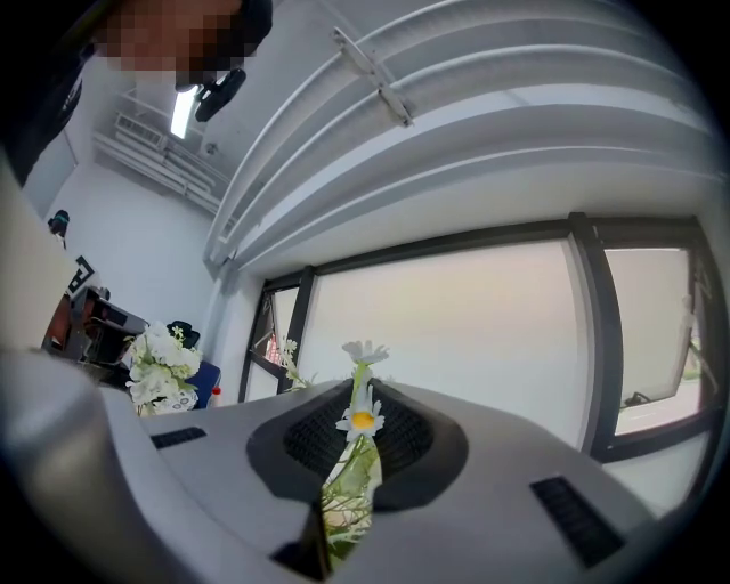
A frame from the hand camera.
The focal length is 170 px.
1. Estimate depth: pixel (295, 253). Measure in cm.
115.3 centimetres.
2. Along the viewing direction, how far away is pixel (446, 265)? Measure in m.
0.768 metres.
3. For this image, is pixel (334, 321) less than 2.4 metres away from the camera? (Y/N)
Y.
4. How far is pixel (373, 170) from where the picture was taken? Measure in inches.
27.9 inches.
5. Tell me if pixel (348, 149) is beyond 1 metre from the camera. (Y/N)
N.
